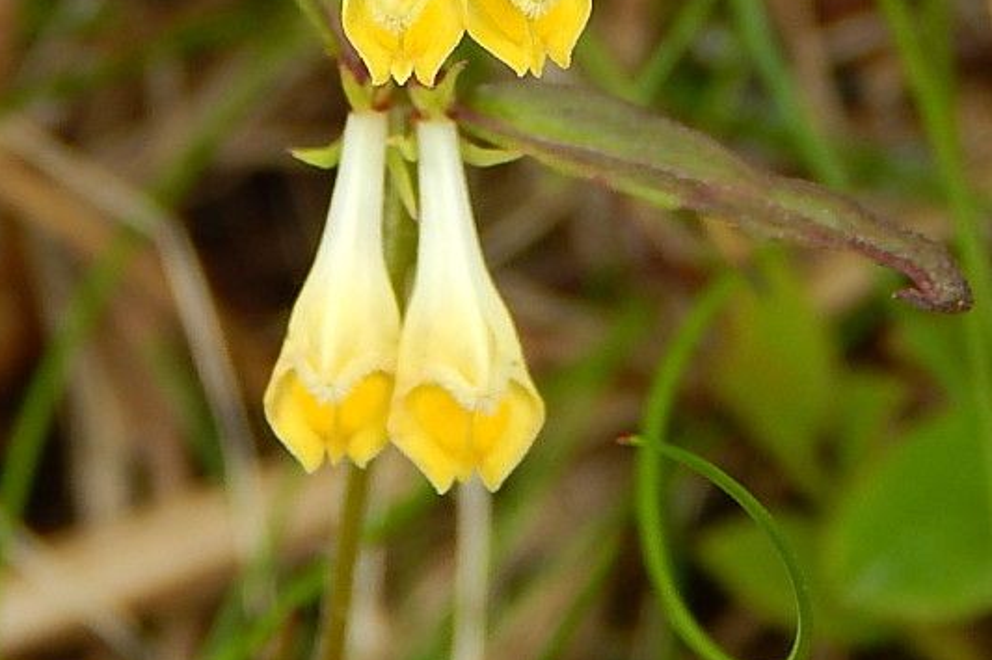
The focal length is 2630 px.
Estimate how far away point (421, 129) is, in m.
0.11
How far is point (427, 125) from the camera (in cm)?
11.1
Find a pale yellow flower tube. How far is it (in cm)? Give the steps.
Pixel: (458, 343)
Edges: (436, 119), (484, 484)
Span in the image = √((484 - 436)² + (484 - 119)²) = 368 px
Physical span ≈ 1.5 cm
Depth = focal length × physical span / span in the image = 2630 × 1.5 / 368 = 10.7 cm
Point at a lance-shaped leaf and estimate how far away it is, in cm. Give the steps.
Pixel: (700, 177)
Edges: (473, 95), (968, 289)
Span in the image = √((968 - 473)² + (289 - 95)²) = 532 px
Physical span ≈ 2.2 cm
Depth = focal length × physical span / span in the image = 2630 × 2.2 / 532 = 10.9 cm
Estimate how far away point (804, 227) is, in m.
0.11
